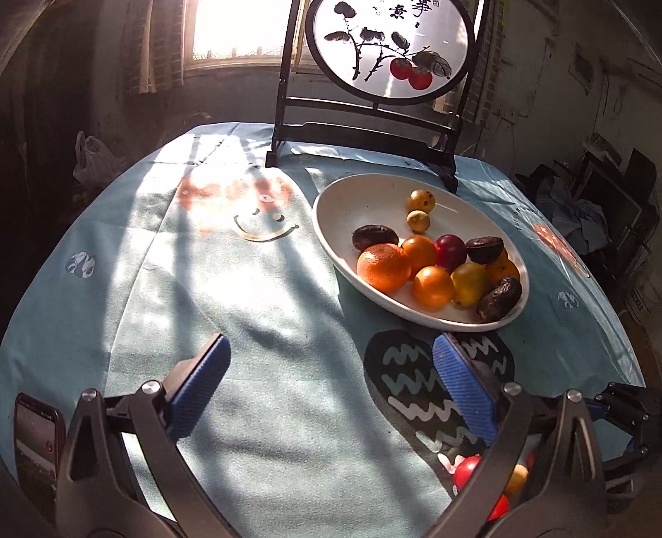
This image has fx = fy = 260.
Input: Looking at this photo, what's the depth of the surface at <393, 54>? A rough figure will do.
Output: The surface at <393, 54> sits about 33 cm away.
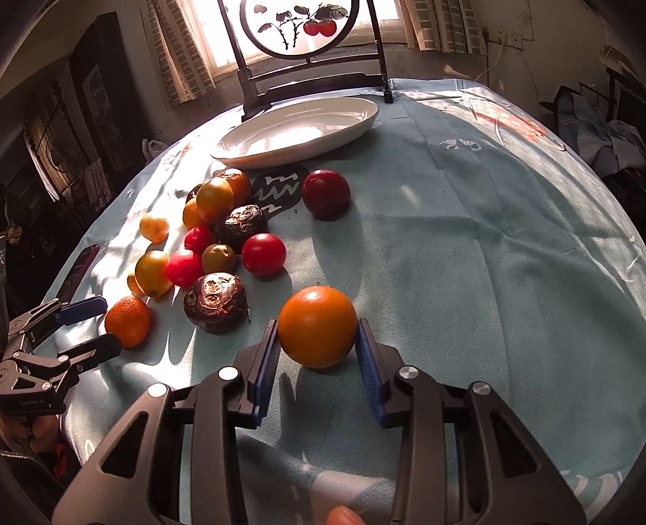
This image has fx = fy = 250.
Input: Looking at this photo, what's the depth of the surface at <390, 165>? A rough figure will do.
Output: The surface at <390, 165> sits about 24 cm away.
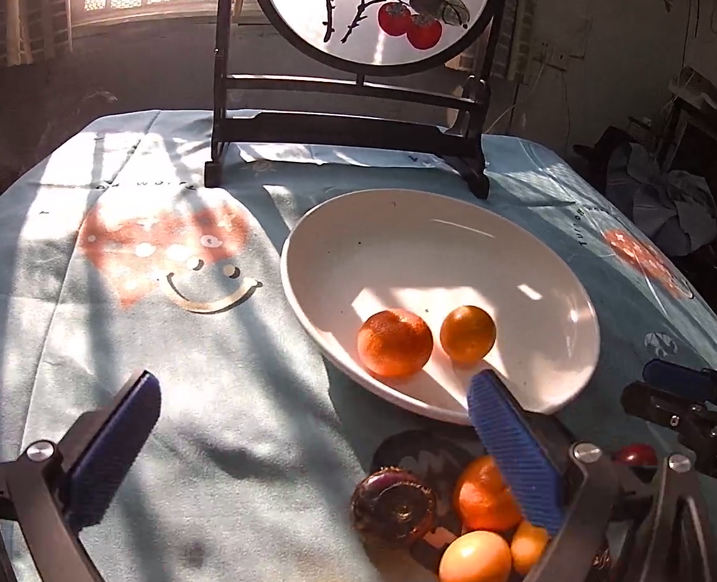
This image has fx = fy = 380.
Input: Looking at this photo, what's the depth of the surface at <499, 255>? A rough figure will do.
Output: The surface at <499, 255> sits about 36 cm away.
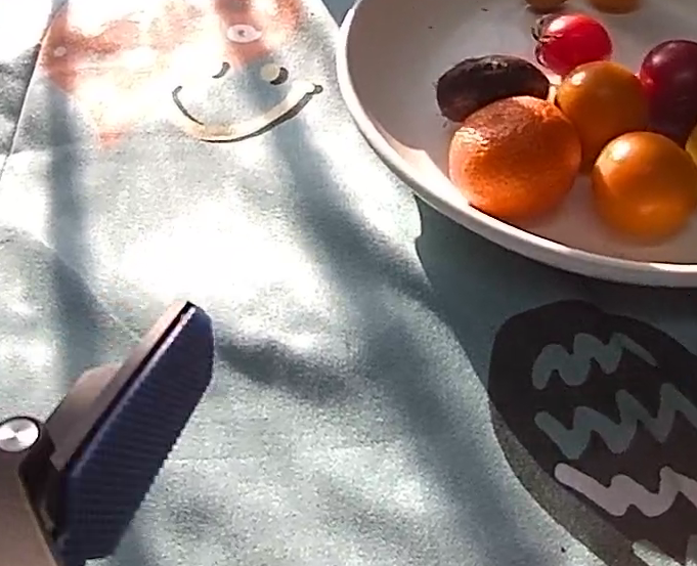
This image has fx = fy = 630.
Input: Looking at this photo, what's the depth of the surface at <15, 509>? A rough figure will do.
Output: The surface at <15, 509> sits about 7 cm away.
